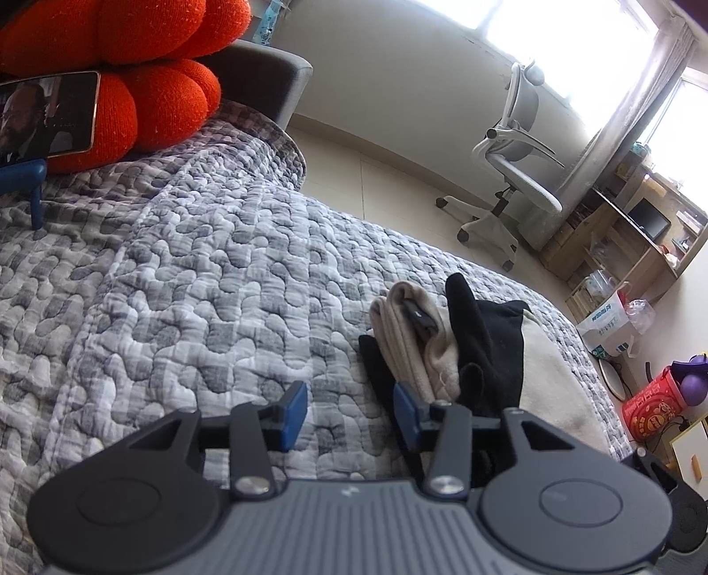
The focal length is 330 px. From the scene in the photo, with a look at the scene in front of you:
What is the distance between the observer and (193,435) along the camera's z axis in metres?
0.08

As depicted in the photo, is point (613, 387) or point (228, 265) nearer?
point (228, 265)

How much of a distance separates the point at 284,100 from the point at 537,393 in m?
0.54

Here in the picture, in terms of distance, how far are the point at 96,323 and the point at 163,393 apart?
65mm

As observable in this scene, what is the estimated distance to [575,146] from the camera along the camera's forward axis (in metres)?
1.72

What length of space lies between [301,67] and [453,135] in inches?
68.34

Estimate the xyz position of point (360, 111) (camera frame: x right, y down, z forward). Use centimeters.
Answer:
(6.9, -121.5, 175.0)

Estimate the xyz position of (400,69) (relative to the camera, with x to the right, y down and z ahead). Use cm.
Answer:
(30.5, -143.0, 155.4)

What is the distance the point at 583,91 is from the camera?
1476mm

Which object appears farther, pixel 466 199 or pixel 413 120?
pixel 466 199

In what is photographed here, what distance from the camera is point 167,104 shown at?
10.43 inches

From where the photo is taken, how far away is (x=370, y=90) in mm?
1654

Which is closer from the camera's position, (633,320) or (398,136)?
(633,320)

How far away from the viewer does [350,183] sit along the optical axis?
151.4 centimetres

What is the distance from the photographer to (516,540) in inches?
1.71

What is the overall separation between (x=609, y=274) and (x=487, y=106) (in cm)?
131.7

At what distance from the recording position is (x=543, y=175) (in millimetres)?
1888

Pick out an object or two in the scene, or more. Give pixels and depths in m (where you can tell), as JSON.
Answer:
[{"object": "office chair", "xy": [508, 168], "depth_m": 1.390}, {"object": "blue stand", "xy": [24, 175]}, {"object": "quilted bed", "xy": [199, 274], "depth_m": 0.210}, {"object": "orange knotted cushion", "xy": [146, 89], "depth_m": 0.247}]
